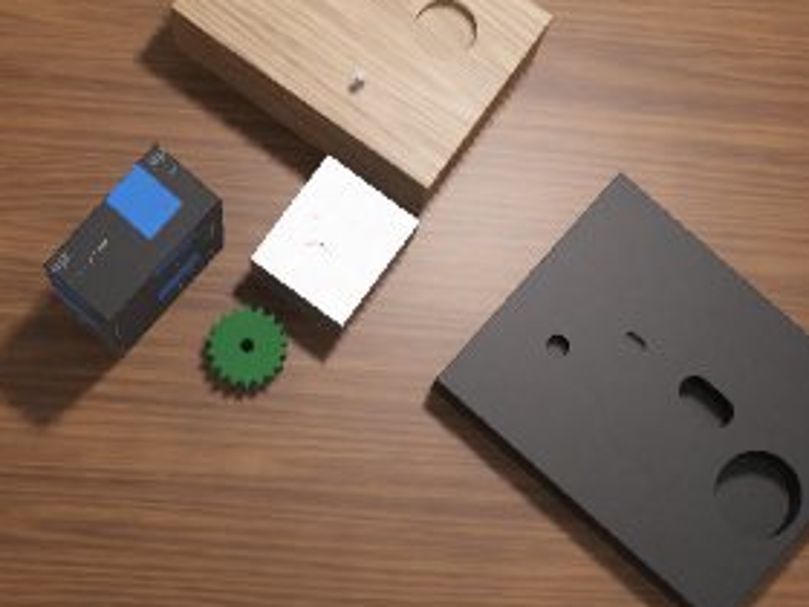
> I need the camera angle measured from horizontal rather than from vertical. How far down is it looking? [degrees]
80
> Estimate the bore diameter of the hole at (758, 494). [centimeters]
4.2
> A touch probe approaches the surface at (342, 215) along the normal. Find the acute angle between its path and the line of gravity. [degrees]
0
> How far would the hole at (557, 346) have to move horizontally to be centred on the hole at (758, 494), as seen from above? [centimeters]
11.9
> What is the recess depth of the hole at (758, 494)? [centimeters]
2.7
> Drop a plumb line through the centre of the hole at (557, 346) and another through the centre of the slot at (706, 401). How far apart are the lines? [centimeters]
7.6
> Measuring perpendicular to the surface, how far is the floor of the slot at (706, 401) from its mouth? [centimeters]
2.4
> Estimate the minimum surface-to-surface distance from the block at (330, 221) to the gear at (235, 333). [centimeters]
1.2
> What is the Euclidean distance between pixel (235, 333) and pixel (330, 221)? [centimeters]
7.3
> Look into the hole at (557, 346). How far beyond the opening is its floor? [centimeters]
1.3
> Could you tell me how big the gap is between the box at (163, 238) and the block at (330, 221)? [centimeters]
1.8
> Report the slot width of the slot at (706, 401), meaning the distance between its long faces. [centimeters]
1.6
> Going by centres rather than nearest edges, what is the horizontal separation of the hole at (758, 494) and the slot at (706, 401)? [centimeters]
5.1
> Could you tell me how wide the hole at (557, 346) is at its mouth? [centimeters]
1.1
